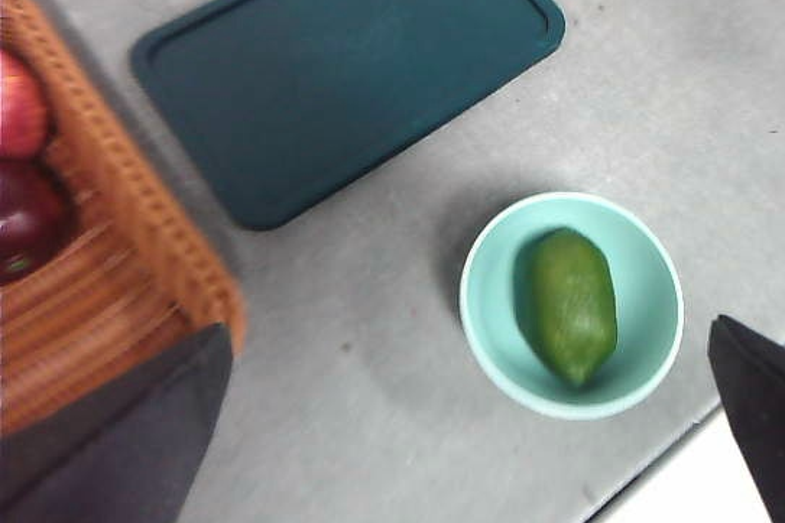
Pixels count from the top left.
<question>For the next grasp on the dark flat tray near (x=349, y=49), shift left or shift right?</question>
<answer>In the photo, the dark flat tray is found to the left of the gripper.</answer>
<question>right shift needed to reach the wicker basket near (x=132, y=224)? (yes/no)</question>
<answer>No</answer>
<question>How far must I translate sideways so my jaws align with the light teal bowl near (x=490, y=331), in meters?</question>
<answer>Taken left-right from the claw, the light teal bowl is located 0.009 meters to the right.</answer>
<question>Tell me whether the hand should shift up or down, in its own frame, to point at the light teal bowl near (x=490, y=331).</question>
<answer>To aim directly at the light teal bowl near (x=490, y=331), the end effector must shift, in its own frame, down.</answer>
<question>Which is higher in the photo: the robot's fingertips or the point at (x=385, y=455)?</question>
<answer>The robot's fingertips are higher in the photo.</answer>
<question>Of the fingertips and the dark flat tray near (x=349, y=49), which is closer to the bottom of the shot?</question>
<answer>The fingertips are closer to the bottom edge than the dark flat tray near (x=349, y=49).</answer>
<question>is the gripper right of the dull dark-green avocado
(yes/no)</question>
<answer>No</answer>
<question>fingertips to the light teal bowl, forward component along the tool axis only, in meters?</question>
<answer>The axial distance from the jaws to the light teal bowl is 0.218 meters.</answer>
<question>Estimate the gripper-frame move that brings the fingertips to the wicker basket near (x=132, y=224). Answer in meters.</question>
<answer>In the end effector's own frame, reaching the wicker basket near (x=132, y=224) takes a move of 0.188 meters to the left, 0.078 meters down and 0.224 meters forward.</answer>
